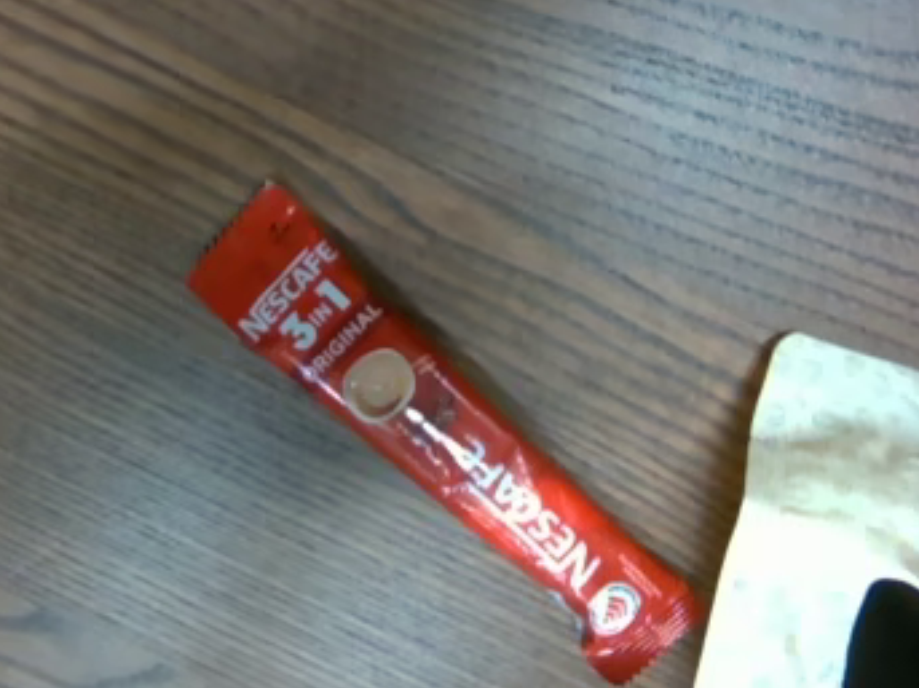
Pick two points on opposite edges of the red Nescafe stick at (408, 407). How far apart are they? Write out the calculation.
Actual size ≈ 15.5 cm
Edge pixels: (228, 228), (657, 654)
Apparent size = √((657 − 228)² + (654 − 228)²) = 605 px
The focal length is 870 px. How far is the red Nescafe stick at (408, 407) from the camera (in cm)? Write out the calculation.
Distance from the camera = focal length × actual size / apparent size = 870 × 15.5 / 605 = 22.3 cm
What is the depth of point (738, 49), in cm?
19.3
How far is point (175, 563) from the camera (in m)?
0.24
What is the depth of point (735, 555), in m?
0.22
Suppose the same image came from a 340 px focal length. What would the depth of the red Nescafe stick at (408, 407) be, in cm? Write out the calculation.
Distance from the camera = focal length × actual size / apparent size = 340 × 15.5 / 605 = 8.7 cm
